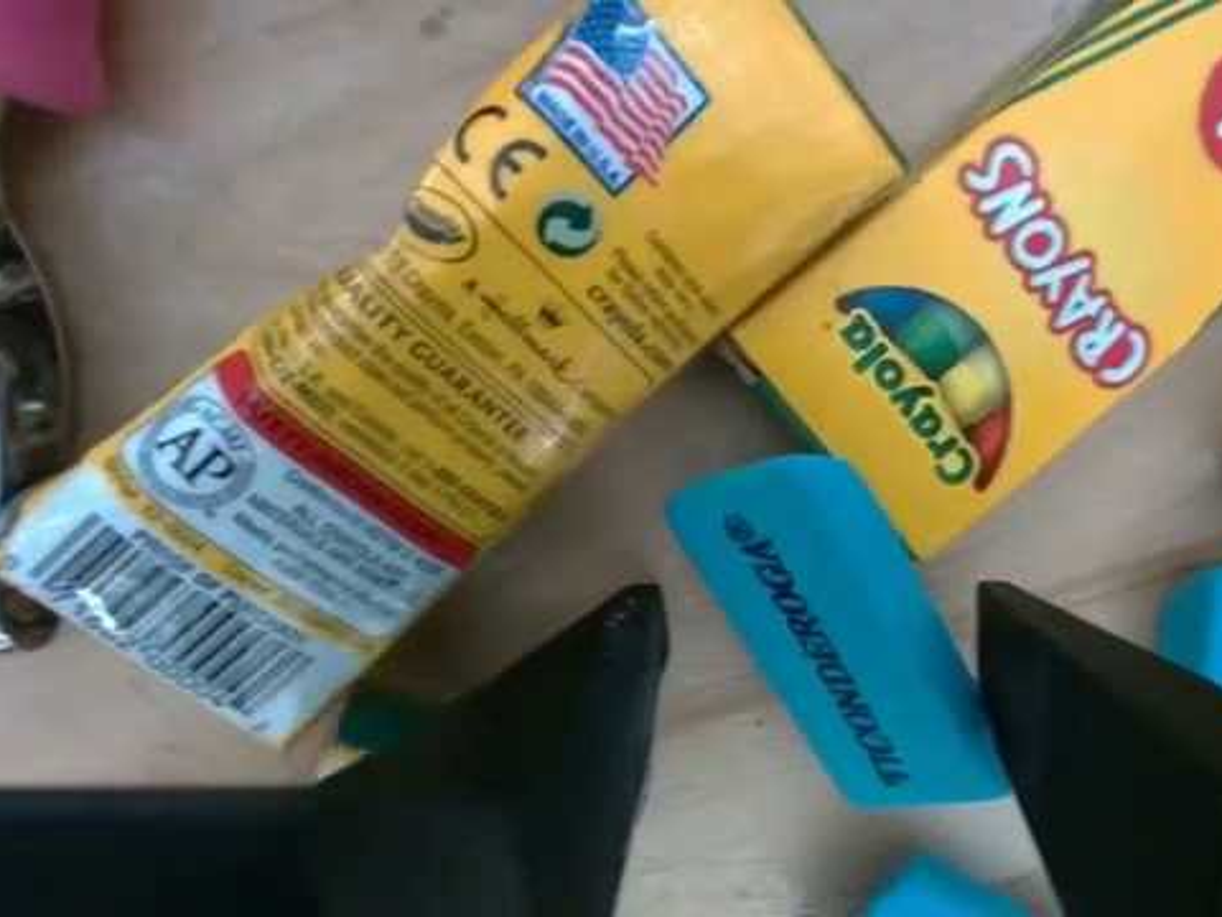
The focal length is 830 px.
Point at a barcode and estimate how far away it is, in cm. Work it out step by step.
Location: (169, 615)
Edge pixels: (57, 546), (284, 687)
Apparent span = sqrt((284 - 57)**2 + (687 - 546)**2) = 267 px
Actual span ~ 2.7 cm
Depth = focal length * actual span / apparent span = 830 * 2.7 / 267 = 8.4 cm
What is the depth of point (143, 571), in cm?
8.5
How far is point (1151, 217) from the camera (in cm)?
8.8
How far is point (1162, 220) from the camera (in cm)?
8.9
